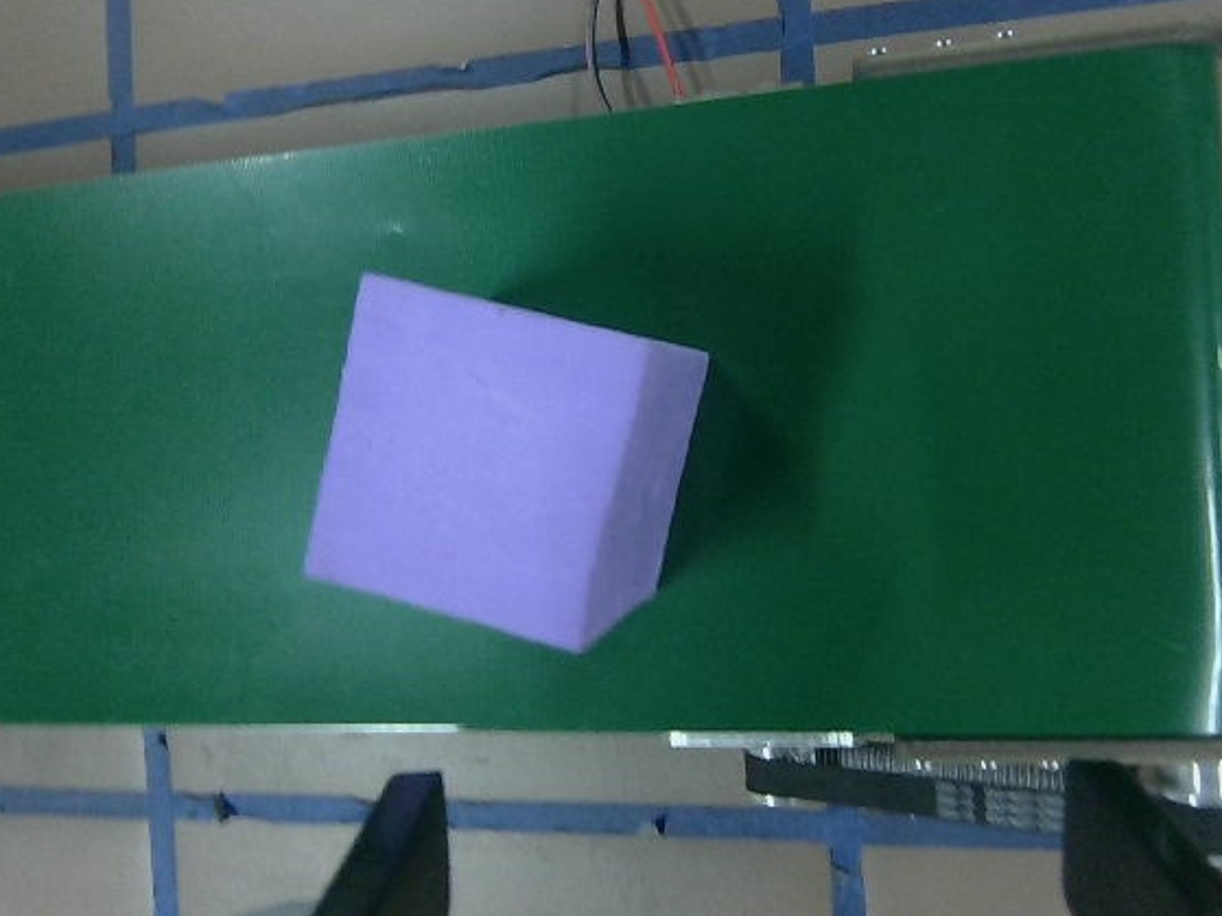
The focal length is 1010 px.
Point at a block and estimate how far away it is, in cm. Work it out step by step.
Location: (510, 442)
Edges: (465, 616), (537, 312)
Size in pixels = √((537 - 465)² + (616 - 312)²) = 312 px
Actual size ≈ 5.8 cm
Depth = focal length · actual size / size in pixels = 1010 · 5.8 / 312 = 18.8 cm
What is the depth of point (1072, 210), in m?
0.224
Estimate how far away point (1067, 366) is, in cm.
22.5
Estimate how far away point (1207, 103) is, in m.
0.220
